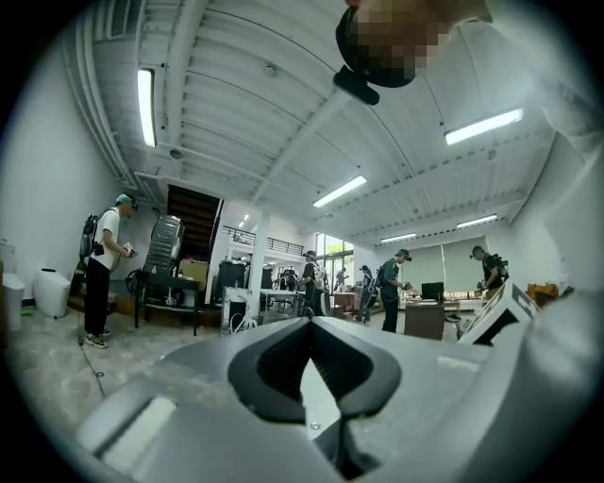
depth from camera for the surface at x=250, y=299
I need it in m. about 2.277 metres
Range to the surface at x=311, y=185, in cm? about 267.6 centimetres
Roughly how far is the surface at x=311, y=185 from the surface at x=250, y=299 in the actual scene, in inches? about 94.8 inches
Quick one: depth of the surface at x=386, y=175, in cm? about 218.8 centimetres
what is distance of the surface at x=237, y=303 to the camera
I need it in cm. about 211.5 centimetres
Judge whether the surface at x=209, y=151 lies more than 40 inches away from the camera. yes
